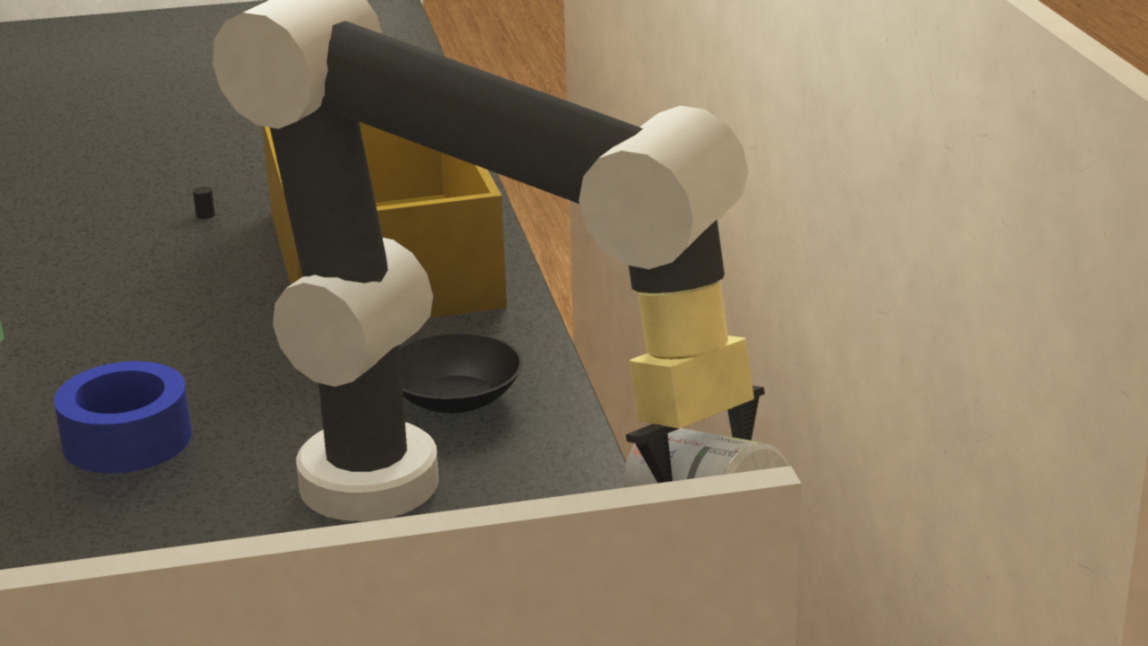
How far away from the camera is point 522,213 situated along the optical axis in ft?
13.401

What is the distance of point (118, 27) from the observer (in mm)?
2653

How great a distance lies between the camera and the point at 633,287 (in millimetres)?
1326

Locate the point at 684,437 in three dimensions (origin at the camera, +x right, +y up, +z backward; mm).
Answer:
(81, -84, -1362)

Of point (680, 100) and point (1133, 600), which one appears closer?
point (1133, 600)

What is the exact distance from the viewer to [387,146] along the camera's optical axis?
203.3cm

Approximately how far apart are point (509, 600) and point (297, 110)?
0.438 metres

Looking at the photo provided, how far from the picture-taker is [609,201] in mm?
1286

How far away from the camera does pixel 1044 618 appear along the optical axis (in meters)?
1.316

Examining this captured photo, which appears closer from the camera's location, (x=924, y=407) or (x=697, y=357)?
(x=697, y=357)

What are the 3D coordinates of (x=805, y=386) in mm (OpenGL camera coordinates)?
(229, -62, -1828)

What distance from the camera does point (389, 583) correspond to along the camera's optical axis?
3.488 ft

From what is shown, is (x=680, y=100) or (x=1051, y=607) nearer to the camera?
(x=1051, y=607)

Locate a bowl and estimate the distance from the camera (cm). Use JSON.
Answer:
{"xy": [457, 371], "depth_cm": 169.8}

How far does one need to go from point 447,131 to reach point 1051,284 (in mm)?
432

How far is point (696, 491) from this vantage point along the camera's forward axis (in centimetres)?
108.6

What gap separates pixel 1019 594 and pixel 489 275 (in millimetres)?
654

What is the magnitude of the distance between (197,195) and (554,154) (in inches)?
32.49
